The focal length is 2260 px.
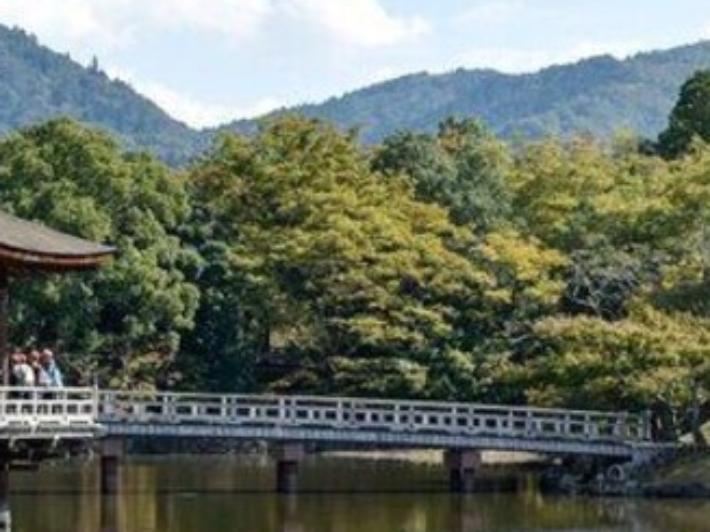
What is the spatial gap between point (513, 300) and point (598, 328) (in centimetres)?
1111

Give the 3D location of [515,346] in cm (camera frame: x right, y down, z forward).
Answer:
(408, 205, 5817)

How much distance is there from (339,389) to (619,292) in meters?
7.73

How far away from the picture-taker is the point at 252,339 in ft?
222

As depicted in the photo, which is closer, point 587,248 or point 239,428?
point 239,428

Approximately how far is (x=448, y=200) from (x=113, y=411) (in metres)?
30.9

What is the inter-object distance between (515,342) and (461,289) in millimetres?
1973

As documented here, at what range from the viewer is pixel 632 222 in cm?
6012

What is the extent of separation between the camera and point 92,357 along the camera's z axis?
6400 centimetres

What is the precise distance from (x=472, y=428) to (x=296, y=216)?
2222 cm

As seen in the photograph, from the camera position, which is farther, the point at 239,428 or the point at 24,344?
the point at 24,344

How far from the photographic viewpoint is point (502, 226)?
2666 inches

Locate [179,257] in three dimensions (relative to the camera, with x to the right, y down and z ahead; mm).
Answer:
(-5126, -254, 65867)

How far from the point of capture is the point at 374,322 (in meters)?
57.9

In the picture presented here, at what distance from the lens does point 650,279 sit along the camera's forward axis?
57653mm

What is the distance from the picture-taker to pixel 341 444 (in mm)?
44611

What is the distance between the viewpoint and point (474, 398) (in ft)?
188

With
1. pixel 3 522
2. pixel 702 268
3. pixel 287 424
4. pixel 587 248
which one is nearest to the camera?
pixel 3 522

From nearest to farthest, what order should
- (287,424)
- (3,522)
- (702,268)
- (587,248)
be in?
(3,522)
(287,424)
(702,268)
(587,248)

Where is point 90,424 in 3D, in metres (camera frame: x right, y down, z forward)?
(-4.42, 2.65, 37.65)

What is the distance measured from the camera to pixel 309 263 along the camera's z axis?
202 feet

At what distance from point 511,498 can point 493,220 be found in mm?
24619

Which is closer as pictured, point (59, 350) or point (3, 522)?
point (3, 522)
